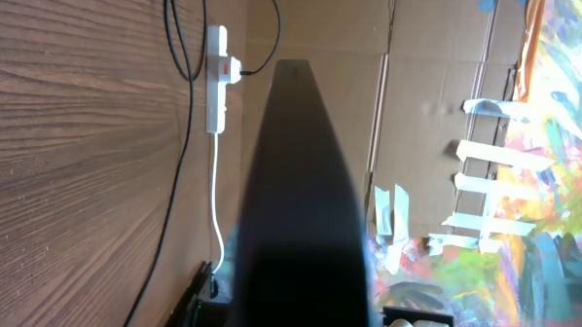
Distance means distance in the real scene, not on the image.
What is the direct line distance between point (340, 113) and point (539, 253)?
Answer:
It comes to 87.6cm.
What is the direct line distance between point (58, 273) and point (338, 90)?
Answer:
It comes to 87.7cm.
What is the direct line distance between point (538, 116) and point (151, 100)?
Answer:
It comes to 114.1cm.
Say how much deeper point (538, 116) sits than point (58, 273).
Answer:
73.4cm farther.
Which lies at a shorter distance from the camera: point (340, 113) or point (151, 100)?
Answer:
That's point (151, 100).
